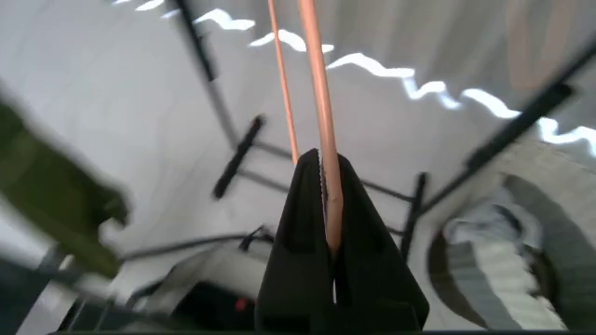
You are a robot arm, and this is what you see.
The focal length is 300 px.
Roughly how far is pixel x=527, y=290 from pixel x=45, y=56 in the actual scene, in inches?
84.6 inches
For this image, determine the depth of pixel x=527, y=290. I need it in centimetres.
61.5 centimetres
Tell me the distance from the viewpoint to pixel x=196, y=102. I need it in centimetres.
138.0 centimetres
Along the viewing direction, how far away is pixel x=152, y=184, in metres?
1.204 metres
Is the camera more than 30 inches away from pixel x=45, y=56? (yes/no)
yes
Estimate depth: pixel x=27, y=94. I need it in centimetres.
140.5 centimetres
